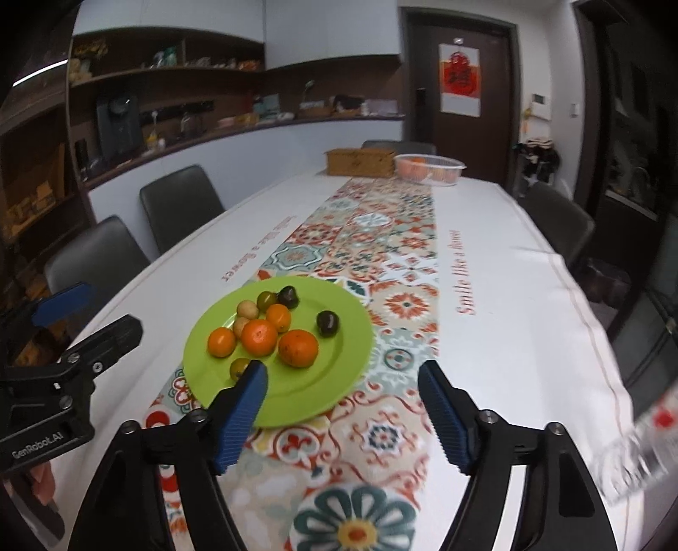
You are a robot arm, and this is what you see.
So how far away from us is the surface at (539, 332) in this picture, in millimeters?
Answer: ~272 millimeters
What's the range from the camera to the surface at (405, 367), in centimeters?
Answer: ~25.5 centimeters
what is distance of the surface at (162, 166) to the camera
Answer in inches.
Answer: ~32.7 inches
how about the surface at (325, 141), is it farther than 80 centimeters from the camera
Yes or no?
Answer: yes
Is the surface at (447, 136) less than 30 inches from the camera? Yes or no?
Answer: no
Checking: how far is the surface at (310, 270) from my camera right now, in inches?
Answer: ~16.0 inches
